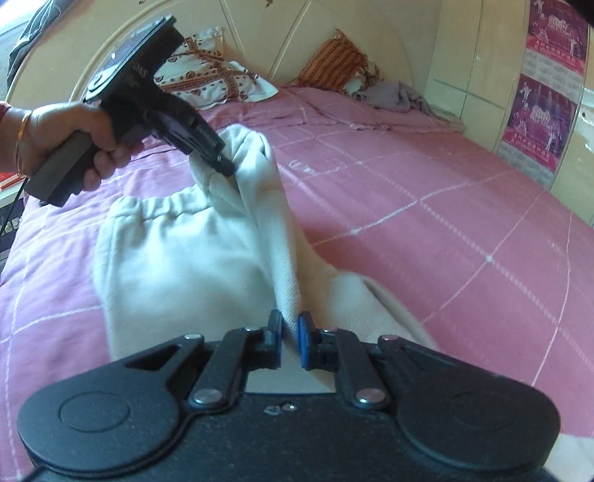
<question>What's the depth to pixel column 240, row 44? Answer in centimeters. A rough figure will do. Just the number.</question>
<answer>78</answer>
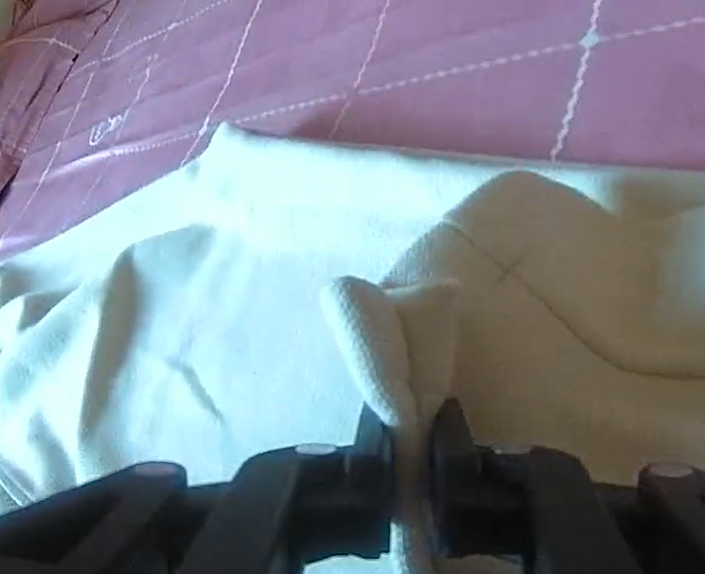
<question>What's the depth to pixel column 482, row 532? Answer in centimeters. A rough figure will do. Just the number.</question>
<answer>10</answer>
